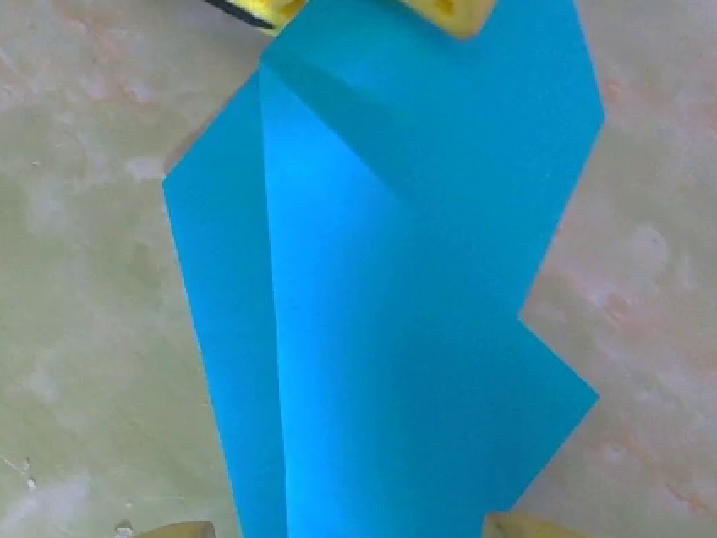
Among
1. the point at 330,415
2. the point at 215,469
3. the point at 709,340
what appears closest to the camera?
the point at 330,415

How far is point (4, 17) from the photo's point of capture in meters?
0.18

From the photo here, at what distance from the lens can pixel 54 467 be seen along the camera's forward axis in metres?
0.14

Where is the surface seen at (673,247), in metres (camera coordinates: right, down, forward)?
(0.096, -0.006, 0.203)

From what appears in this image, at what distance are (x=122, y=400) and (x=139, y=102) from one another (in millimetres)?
82

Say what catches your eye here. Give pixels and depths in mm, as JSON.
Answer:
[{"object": "turquoise paper", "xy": [384, 342], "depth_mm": 125}]

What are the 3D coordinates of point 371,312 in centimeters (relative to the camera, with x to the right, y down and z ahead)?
(0.2, 0.8, 12.5)

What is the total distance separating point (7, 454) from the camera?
137 mm

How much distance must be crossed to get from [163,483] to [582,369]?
0.11m

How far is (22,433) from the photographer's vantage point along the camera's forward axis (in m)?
0.14

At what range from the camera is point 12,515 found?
0.13 meters

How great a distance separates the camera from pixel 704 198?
0.701 feet

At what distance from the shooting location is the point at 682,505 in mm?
170

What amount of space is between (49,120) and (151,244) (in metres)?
0.04

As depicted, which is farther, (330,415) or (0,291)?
(0,291)

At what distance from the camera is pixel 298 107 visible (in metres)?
0.12

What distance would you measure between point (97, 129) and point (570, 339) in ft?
0.46

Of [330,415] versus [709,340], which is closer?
[330,415]
